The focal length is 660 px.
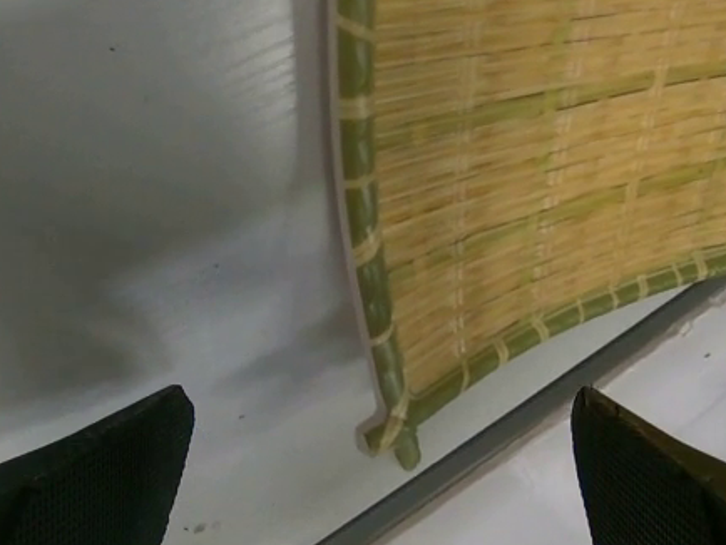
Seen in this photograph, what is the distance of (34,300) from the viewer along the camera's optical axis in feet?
0.43

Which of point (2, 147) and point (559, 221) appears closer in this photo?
point (2, 147)

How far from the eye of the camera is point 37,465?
0.319 ft

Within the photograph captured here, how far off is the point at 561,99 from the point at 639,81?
0.098 feet

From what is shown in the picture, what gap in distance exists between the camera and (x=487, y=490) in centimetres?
25.7

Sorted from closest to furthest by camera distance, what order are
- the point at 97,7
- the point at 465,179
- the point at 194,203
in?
the point at 97,7 < the point at 194,203 < the point at 465,179

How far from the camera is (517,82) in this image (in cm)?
16.1

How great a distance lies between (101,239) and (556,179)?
0.12m

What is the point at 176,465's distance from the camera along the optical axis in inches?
5.47

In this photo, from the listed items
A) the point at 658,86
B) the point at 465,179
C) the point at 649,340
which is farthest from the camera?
the point at 649,340

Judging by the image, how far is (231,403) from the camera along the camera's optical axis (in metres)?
0.17

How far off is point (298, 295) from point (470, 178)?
52mm

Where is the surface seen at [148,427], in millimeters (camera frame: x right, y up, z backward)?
(-40, -29, -124)

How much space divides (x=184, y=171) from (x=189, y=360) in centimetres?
4.7

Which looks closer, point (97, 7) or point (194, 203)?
point (97, 7)

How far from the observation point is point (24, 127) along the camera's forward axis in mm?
116

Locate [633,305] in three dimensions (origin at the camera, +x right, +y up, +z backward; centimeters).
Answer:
(10.8, -1.3, -25.5)

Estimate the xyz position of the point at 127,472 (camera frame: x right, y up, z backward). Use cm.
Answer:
(-4.1, -3.5, -11.4)

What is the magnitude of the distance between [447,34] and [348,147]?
0.03 m

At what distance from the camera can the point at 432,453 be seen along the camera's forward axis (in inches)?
9.28

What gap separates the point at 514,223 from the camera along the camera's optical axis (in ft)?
0.60

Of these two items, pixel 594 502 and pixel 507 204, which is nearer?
pixel 594 502

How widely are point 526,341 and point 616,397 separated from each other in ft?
0.30
